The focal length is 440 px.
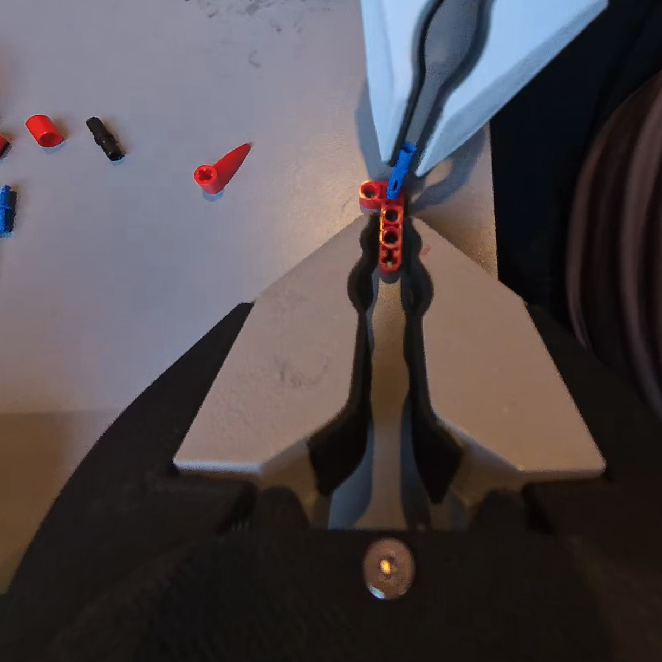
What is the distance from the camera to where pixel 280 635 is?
0.169 ft

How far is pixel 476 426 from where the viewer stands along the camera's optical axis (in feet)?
0.231

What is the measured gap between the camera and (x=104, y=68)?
0.161 meters

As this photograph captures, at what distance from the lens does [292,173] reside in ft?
0.503

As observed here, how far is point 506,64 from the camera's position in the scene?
94mm

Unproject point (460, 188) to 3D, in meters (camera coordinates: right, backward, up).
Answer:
(0.048, -0.148, 0.053)

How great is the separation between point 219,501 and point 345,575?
0.84 inches

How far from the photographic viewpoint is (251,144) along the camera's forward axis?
0.155 meters

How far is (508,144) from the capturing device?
261mm

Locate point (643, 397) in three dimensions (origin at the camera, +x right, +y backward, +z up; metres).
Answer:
(0.157, -0.206, -0.032)

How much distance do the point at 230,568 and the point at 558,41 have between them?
0.122 m

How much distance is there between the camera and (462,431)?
0.070 metres

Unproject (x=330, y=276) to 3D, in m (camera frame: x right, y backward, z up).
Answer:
(0.001, -0.104, 0.014)

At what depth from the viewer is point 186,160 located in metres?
0.156
